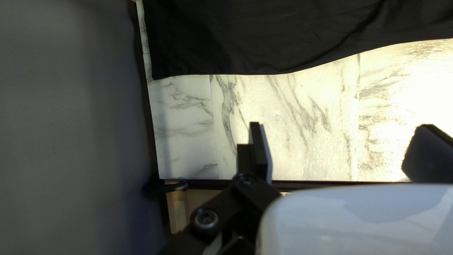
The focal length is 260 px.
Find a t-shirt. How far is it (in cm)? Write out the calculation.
Location: (226, 42)
Endpoints: (148, 39), (430, 39)
Span in the image = 430 - 148 = 282 px
Real span ≈ 56.1 cm
Distance from the camera = focal length · real span / span in the image = 260 · 56.1 / 282 = 51.7 cm
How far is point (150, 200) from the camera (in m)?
0.663
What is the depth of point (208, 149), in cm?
60.5
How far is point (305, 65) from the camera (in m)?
0.516
